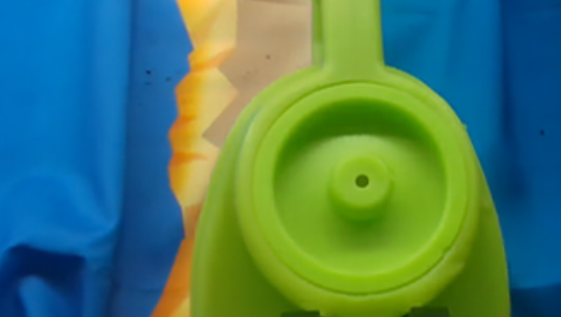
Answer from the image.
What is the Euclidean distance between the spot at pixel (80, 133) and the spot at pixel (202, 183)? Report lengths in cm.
8.6
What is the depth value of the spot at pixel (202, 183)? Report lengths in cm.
52.6
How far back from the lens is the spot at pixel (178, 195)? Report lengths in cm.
52.5
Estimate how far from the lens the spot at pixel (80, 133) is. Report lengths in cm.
53.1
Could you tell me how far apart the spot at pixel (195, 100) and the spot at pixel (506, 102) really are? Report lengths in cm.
21.8
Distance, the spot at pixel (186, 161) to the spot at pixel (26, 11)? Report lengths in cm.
16.2
